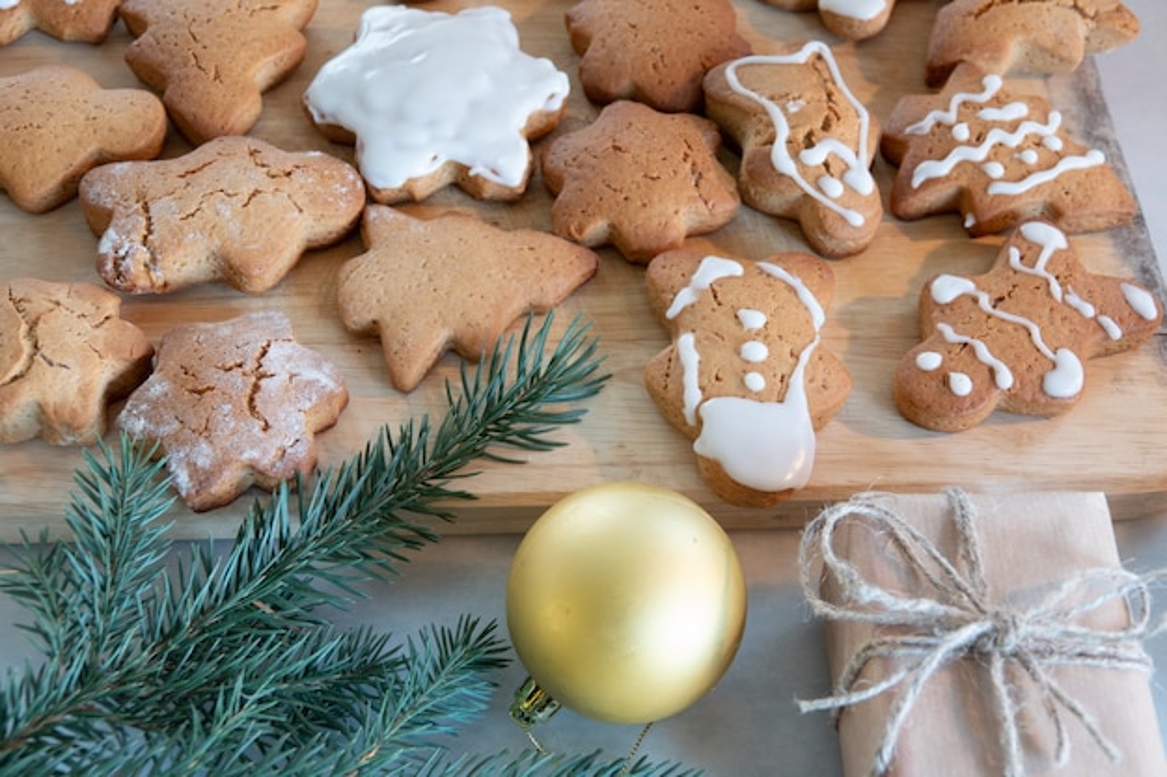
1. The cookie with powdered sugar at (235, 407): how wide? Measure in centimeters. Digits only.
5.7
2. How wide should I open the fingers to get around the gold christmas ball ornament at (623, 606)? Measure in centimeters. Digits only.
5.6
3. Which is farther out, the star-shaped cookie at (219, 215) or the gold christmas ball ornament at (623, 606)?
star-shaped cookie
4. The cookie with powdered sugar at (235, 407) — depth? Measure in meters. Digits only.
0.476
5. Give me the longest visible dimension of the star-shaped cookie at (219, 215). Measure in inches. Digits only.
3.0
